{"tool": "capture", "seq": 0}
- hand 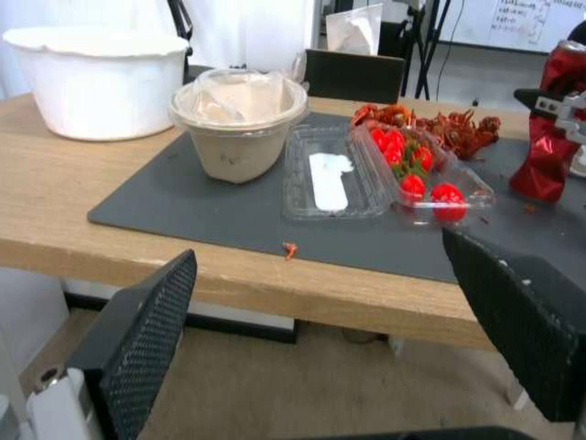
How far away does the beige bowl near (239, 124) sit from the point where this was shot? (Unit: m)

approximately 0.271 meters

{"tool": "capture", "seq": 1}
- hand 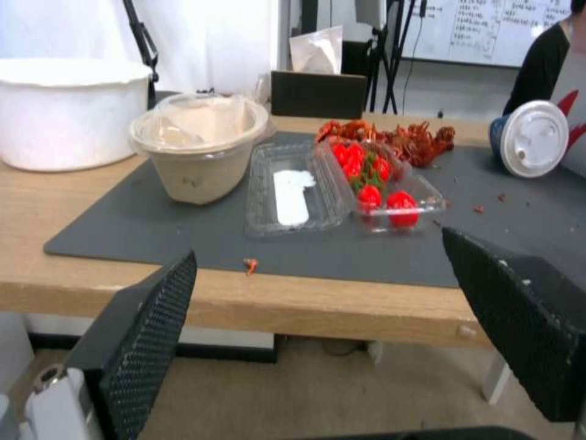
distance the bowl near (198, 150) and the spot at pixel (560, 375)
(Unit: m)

approximately 0.270 meters

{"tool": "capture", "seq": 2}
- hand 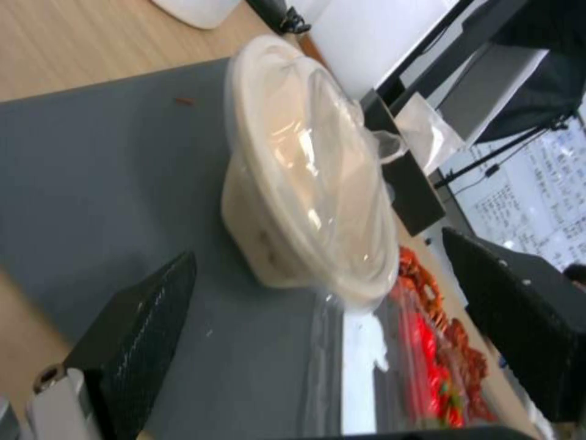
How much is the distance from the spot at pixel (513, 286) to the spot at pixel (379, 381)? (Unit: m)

approximately 0.178 meters

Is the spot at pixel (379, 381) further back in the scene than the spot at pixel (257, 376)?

yes

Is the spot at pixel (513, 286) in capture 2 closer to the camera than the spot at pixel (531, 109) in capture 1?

yes

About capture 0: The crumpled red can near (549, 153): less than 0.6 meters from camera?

yes

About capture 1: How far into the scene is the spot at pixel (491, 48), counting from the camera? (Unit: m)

approximately 2.306 meters

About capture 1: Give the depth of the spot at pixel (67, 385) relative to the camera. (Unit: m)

approximately 0.062 meters

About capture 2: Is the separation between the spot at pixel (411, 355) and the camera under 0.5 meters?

yes

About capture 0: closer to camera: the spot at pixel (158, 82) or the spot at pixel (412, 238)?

the spot at pixel (412, 238)

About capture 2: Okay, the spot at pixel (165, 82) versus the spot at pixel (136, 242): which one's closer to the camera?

the spot at pixel (136, 242)

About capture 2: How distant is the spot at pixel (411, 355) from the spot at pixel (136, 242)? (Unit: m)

approximately 0.243 meters

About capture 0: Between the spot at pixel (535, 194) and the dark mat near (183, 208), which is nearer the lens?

the dark mat near (183, 208)

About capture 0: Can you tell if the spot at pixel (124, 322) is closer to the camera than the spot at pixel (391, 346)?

yes

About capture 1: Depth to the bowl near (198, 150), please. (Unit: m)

approximately 0.279 meters

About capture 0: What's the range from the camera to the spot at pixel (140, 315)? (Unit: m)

approximately 0.079 meters

